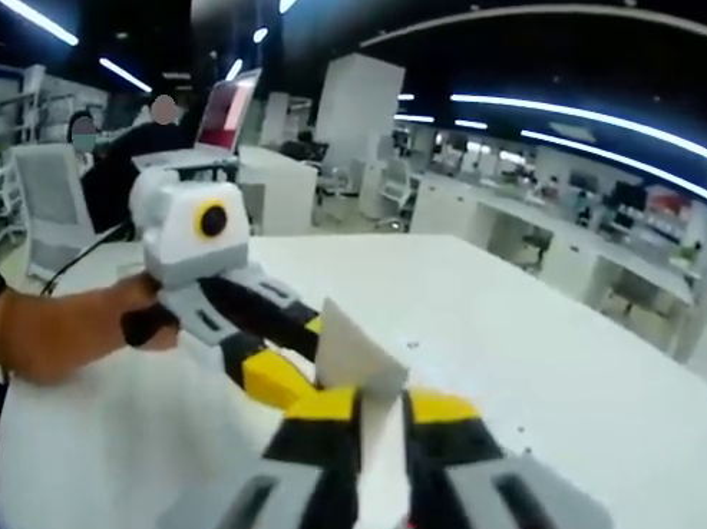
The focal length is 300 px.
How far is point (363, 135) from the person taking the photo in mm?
4750

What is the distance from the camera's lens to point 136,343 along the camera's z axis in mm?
170

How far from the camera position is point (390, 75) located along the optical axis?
4.481 meters

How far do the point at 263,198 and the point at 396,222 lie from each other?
2042 millimetres

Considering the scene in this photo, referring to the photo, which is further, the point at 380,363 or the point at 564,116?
the point at 564,116

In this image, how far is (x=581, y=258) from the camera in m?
1.654

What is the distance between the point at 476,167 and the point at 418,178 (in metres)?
2.538

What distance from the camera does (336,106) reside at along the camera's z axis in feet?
14.378

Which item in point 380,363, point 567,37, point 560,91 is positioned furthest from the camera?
point 560,91

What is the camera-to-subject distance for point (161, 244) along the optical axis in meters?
0.159

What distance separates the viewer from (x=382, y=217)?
388.4 cm

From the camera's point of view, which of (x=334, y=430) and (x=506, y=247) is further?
(x=506, y=247)

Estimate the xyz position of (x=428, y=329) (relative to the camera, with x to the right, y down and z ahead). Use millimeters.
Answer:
(123, 108, 484)

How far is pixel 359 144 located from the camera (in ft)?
15.635

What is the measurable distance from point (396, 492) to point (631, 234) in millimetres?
5105

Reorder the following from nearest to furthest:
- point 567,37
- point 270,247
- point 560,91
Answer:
point 270,247
point 567,37
point 560,91

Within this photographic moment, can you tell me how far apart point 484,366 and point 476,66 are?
471.0cm

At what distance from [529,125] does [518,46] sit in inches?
98.00

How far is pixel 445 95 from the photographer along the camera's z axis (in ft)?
16.298

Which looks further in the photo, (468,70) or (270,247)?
(468,70)

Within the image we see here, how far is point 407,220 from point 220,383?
11.512 feet

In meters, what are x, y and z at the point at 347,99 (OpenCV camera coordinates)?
(-0.145, -2.688, 4.403)

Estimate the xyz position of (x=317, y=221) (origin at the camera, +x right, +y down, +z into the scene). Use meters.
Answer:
(-0.443, -0.525, 3.656)
